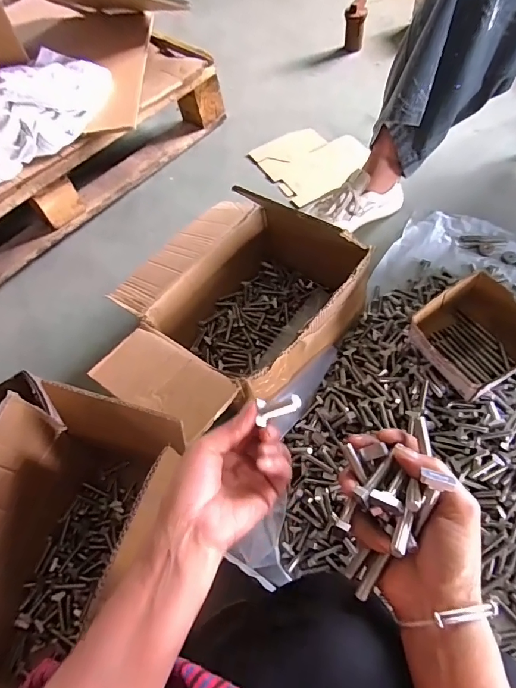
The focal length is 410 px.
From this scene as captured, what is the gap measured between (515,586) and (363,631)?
448 mm

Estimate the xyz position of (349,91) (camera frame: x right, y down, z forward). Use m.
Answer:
(0.286, -0.788, 1.305)

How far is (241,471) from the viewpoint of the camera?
1.105 feet

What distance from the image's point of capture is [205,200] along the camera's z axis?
1133 millimetres

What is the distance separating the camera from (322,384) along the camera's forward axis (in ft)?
2.365

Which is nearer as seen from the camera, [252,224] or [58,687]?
[58,687]

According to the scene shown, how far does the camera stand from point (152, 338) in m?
0.664

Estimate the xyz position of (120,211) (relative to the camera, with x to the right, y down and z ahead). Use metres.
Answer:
(-0.365, -0.350, 1.108)

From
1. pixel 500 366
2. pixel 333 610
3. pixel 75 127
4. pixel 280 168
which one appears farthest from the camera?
pixel 280 168

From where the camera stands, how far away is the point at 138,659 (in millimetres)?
249

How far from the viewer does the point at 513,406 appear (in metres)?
0.642

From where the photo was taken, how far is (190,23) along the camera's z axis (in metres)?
1.541

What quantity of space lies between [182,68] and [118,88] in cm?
18.4

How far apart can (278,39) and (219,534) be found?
5.333ft

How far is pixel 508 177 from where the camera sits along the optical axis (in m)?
0.952

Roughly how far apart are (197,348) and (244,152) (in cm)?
63.9

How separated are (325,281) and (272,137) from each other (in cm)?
57.8

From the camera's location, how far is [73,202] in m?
1.030

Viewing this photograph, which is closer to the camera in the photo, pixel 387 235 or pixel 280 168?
pixel 387 235

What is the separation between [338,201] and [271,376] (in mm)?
483

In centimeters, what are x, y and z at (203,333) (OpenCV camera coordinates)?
(-11.0, -2.0, 83.0)

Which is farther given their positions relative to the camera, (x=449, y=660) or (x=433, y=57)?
(x=433, y=57)

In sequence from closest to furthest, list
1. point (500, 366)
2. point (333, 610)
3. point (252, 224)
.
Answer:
point (333, 610), point (500, 366), point (252, 224)
